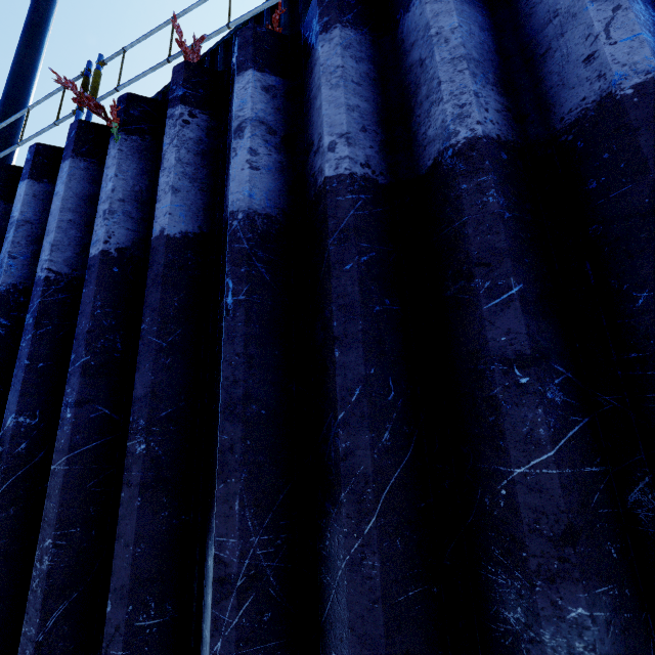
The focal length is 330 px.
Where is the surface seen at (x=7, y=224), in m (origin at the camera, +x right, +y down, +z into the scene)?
(-2.58, -0.83, 2.64)

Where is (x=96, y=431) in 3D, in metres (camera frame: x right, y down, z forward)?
(-1.16, 0.52, 1.64)

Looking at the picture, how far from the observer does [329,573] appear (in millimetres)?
1086

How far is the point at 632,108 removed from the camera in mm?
1006

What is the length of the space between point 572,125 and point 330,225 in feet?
3.02

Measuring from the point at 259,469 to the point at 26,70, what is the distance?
788 centimetres

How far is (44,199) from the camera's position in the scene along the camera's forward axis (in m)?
2.47

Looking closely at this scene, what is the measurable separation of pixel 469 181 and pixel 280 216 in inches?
33.0

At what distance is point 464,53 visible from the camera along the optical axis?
1.28 m

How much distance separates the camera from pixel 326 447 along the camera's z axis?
118 cm

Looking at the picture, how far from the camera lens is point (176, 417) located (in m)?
1.48

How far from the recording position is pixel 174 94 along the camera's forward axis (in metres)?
1.99

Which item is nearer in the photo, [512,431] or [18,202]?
[512,431]

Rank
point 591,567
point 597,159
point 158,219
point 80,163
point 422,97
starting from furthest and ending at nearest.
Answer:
point 80,163
point 158,219
point 422,97
point 597,159
point 591,567

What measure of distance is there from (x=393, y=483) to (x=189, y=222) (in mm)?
1596

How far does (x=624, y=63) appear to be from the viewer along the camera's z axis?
105 cm

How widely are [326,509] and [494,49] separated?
6.39 feet

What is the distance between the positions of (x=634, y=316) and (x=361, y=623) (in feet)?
3.90

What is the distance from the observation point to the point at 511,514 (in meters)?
0.89

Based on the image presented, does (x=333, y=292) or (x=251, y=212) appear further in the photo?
(x=251, y=212)

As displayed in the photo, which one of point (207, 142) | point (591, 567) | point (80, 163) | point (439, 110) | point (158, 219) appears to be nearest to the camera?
point (591, 567)

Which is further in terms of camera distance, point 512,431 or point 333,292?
point 333,292

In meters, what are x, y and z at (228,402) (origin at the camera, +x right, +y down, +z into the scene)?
(-0.39, 0.30, 1.30)
